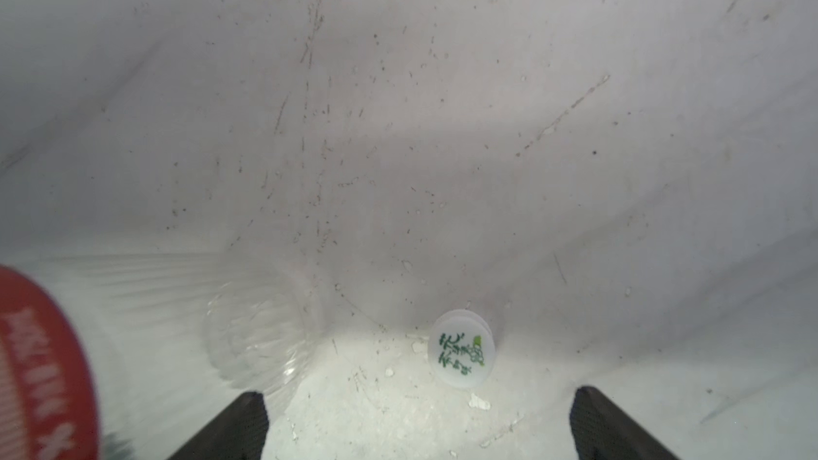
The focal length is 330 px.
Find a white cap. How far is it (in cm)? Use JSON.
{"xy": [461, 345], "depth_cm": 14.4}
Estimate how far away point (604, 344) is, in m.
0.148
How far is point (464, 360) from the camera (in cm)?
14.4
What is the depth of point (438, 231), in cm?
15.9
